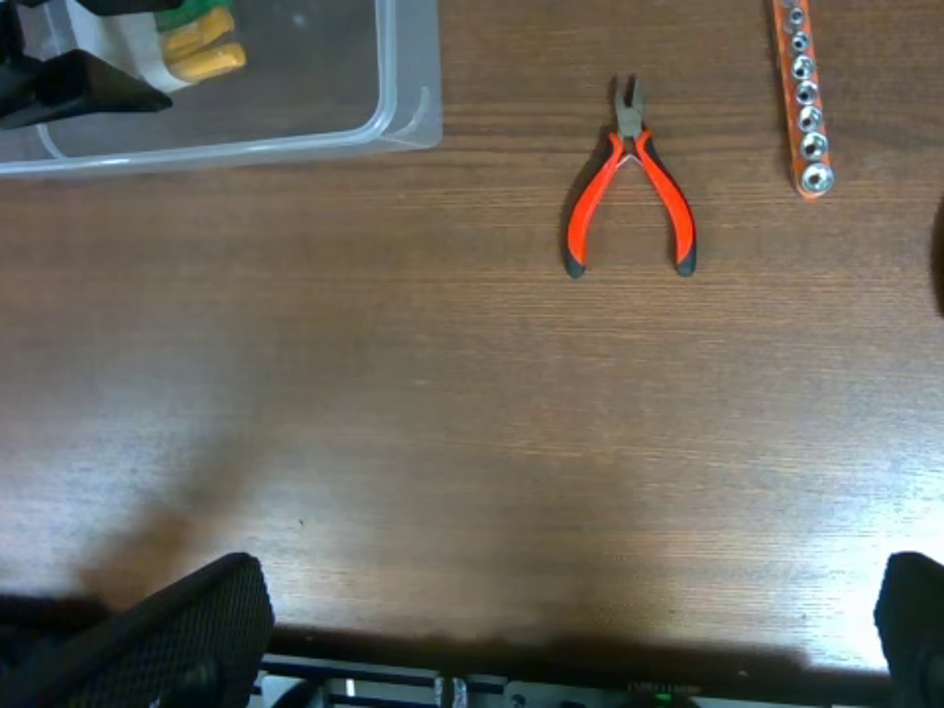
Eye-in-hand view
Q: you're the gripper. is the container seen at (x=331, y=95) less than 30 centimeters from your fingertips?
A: No.
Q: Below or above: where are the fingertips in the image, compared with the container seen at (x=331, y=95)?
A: Below.
